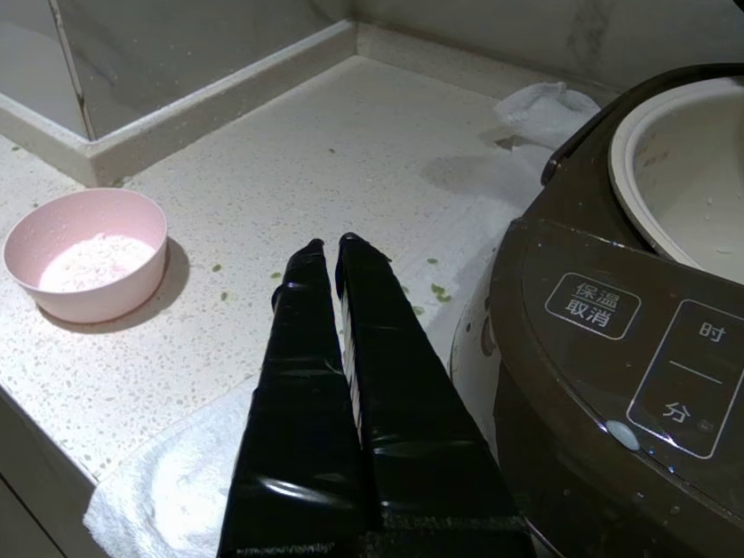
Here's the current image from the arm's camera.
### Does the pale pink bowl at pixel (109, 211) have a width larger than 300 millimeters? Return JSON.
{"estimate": false}

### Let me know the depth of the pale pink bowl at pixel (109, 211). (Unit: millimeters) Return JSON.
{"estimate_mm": 475}

